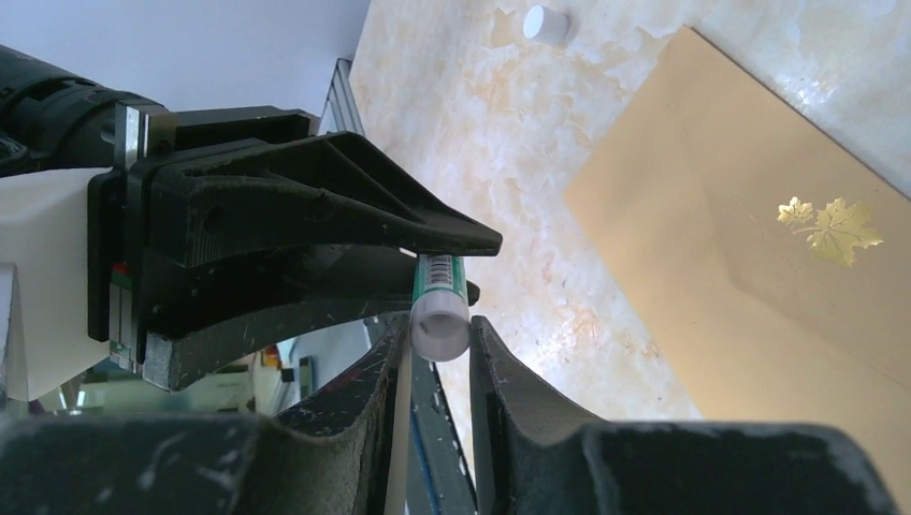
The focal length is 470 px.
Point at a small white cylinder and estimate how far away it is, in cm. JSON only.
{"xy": [545, 27], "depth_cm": 28.4}
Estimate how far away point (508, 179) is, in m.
0.339
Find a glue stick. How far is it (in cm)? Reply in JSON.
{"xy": [440, 321], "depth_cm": 14.3}
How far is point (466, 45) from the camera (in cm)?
39.8
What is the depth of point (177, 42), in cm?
64.7
